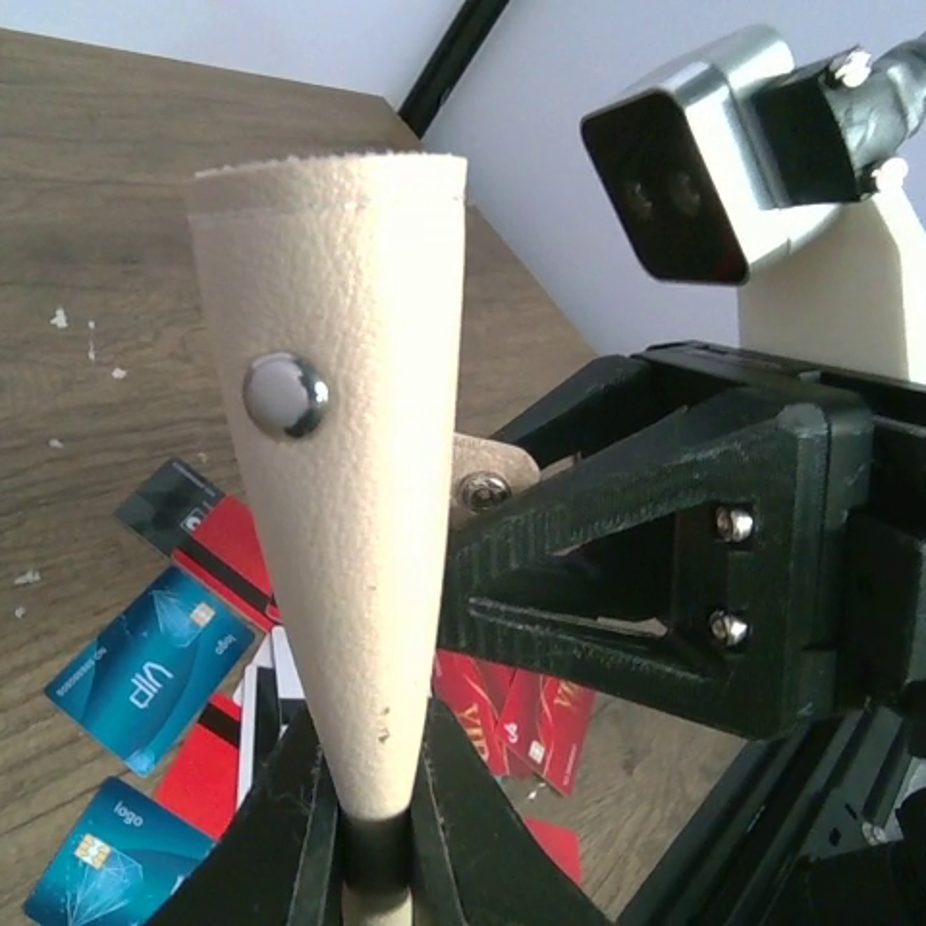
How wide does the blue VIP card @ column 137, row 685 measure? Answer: 5.4 centimeters
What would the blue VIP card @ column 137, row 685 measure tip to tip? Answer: 8.4 centimeters
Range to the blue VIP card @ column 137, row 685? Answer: 31.8 centimeters
